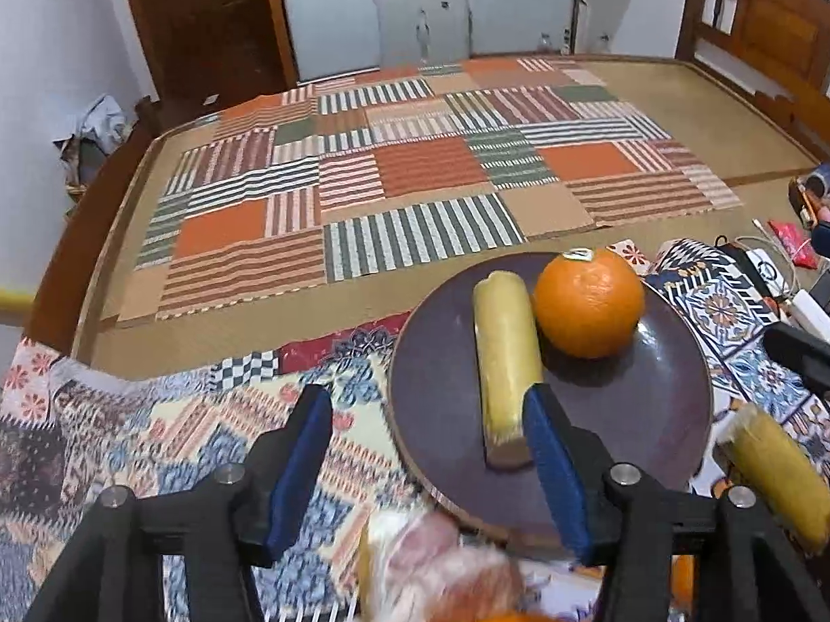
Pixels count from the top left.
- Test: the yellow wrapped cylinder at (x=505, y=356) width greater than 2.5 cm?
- yes
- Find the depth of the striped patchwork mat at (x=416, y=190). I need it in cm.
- Approximately 69.8 cm.
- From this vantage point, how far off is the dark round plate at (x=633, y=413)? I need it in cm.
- It's roughly 22.1 cm from the lens.
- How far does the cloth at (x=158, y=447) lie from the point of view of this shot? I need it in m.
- Close to 0.230 m.
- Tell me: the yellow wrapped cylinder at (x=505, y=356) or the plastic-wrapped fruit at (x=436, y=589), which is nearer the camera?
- The plastic-wrapped fruit sits closer.
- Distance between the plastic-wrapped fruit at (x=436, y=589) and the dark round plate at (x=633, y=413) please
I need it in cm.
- Straight line: 15.2 cm.
